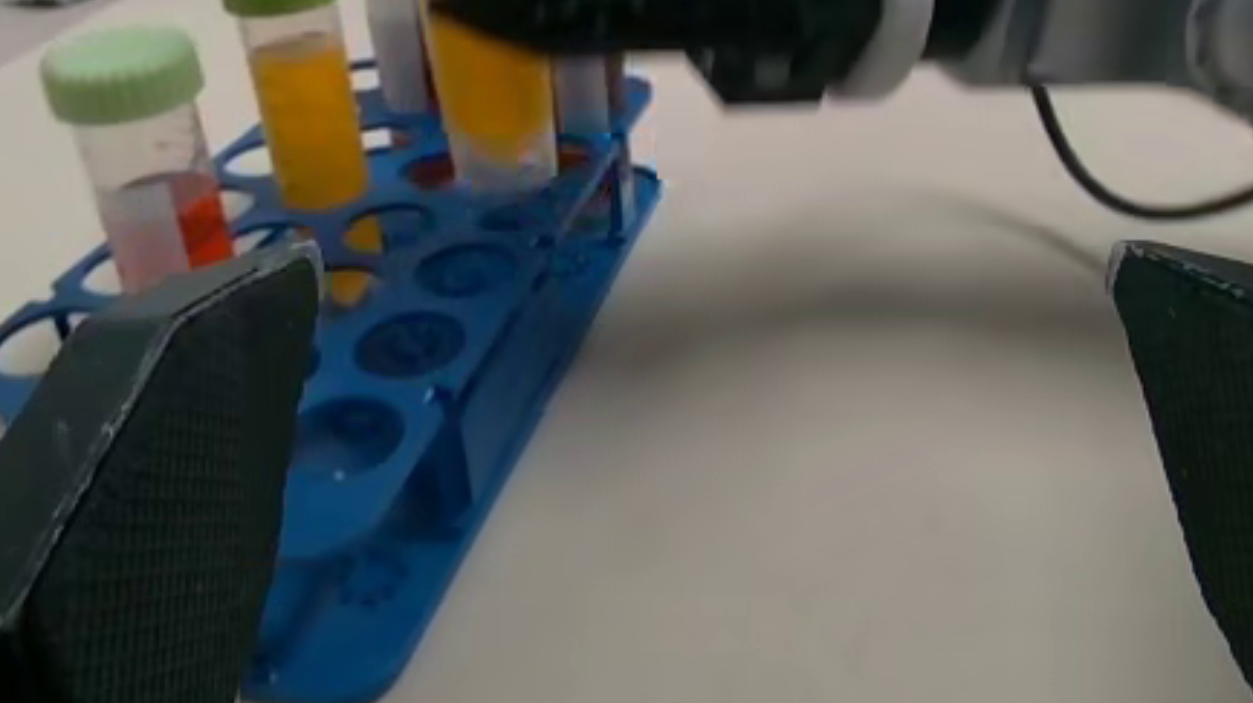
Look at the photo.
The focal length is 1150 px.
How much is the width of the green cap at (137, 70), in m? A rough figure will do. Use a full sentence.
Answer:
The estimated width of the green cap at (137, 70) is 0.03 meters.
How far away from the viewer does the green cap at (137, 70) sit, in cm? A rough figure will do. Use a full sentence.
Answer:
From where the picture was taken, the green cap at (137, 70) is about 26 centimeters away.
